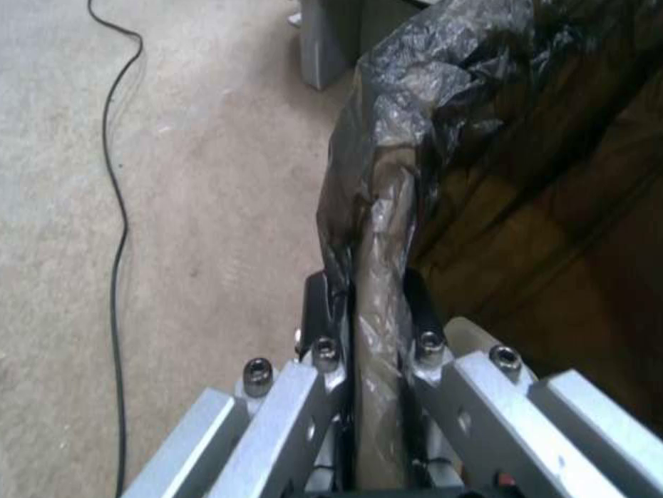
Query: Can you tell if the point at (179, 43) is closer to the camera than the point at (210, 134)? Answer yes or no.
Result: no
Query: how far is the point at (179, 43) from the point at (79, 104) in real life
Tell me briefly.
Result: Around 24.8 cm, point to point.
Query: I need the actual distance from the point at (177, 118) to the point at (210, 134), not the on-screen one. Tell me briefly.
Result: About 7.9 cm.
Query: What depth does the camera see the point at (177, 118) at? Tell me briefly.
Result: About 67.7 cm.
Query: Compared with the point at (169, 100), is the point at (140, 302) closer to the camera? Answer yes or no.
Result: yes
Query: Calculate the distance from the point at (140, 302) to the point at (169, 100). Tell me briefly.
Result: Around 37.4 cm.
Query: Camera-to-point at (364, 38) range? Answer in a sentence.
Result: The depth is 74.6 cm.
